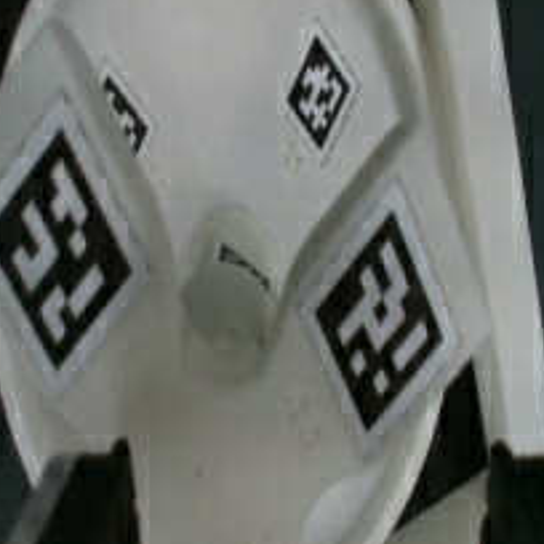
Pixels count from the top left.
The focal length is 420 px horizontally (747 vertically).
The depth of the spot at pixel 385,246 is 8.7 centimeters.
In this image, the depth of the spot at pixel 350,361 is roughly 9.1 centimeters.
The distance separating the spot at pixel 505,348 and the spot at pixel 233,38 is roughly 14.4 centimeters.
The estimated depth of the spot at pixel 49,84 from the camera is 7.8 centimeters.
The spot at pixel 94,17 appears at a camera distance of 17.9 centimeters.
